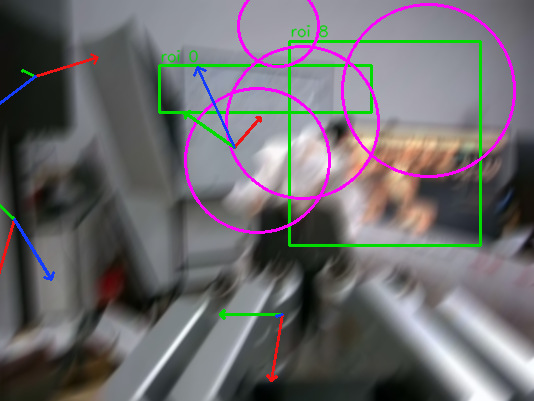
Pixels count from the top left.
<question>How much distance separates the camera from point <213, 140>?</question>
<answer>about 255 cm</answer>
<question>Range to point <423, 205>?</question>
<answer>about 107 cm</answer>
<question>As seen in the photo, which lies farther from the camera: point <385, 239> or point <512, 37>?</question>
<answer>point <512, 37></answer>
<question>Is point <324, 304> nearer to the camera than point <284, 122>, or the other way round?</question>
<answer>point <324, 304></answer>
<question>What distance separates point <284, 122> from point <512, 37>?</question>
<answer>about 339 cm</answer>
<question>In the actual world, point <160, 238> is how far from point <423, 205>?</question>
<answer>about 233 cm</answer>
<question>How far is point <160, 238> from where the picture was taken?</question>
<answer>about 267 cm</answer>
